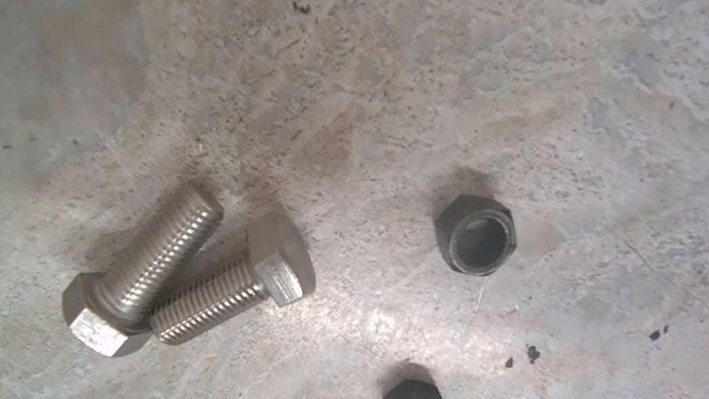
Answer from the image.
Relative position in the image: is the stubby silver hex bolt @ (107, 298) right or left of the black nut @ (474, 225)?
Left
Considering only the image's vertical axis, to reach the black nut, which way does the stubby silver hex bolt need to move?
Up
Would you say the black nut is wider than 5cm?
No
